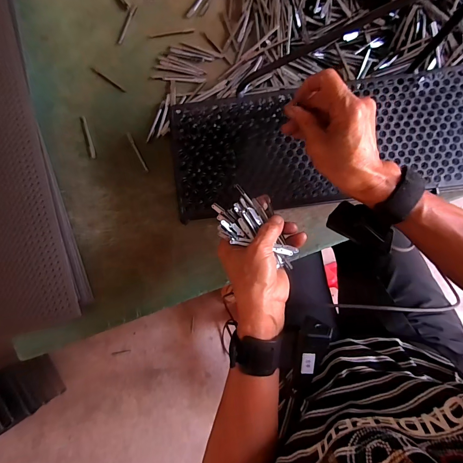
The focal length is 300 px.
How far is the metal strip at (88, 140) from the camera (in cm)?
45.5
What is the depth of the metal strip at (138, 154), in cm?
44.9
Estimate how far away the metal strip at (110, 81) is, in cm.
46.2
